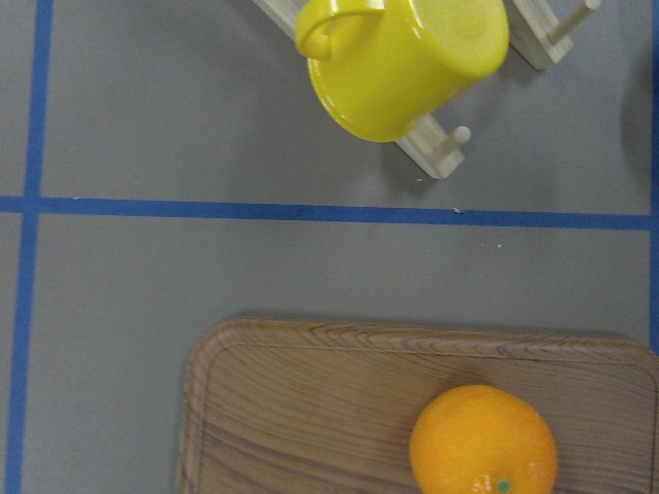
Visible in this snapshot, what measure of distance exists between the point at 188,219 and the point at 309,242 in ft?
0.251

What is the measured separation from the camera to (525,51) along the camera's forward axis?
307 mm

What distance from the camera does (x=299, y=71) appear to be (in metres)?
0.304

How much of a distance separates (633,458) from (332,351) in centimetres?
20.2

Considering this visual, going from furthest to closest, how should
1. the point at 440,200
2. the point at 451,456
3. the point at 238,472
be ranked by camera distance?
1. the point at 440,200
2. the point at 238,472
3. the point at 451,456

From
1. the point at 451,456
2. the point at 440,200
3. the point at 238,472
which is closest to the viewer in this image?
the point at 451,456

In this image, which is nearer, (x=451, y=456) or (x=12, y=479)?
(x=451, y=456)

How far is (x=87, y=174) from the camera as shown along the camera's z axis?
0.296 m

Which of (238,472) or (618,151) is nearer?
(238,472)

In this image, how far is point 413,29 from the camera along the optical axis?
192 mm

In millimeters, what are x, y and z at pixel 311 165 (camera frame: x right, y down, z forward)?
(-11, -53, 304)

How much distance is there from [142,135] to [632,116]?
32.1 cm

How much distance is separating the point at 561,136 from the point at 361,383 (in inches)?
8.15

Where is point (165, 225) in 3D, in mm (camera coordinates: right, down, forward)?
(-102, -14, 298)

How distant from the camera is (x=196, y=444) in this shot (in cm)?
28.2

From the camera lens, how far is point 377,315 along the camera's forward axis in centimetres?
30.5

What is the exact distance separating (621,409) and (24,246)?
15.14 inches

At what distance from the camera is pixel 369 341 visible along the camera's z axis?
0.290 metres

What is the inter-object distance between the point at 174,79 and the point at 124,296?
139 millimetres

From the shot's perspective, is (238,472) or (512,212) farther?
(512,212)

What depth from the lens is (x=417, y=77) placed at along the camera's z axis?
20.6 centimetres

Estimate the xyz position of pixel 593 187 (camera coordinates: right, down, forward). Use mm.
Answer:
(175, -41, 316)

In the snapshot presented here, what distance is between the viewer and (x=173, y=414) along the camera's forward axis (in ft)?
0.969
